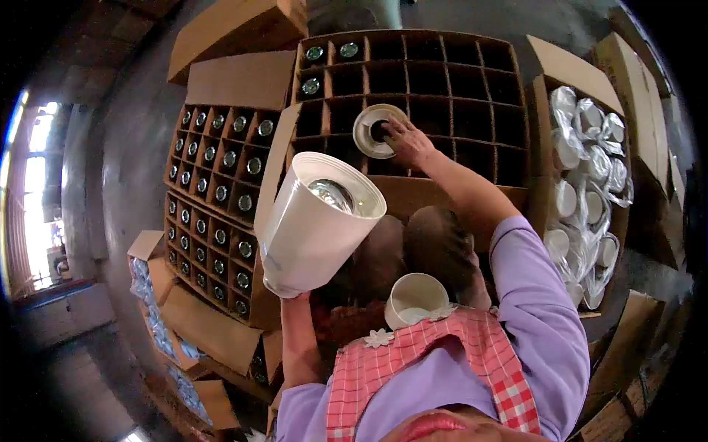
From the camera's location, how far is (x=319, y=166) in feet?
1.031

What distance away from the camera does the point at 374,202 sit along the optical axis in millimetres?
329

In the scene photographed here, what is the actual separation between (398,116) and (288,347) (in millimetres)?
541

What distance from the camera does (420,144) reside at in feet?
1.393

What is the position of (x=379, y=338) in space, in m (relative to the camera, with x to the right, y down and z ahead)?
(0.039, 0.159, 0.283)

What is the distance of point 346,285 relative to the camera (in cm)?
44.8

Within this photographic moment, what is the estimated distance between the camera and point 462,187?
362 millimetres

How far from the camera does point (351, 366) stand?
10.19 inches

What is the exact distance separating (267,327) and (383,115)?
74.7cm

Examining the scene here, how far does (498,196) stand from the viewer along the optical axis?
0.317 meters

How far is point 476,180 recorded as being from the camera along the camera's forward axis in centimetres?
34.2

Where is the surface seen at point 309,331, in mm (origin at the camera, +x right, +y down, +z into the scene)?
(-78, 204, 391)

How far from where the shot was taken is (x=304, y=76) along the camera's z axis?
573 millimetres

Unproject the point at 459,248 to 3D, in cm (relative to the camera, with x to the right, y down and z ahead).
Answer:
(19.3, 4.6, 37.2)
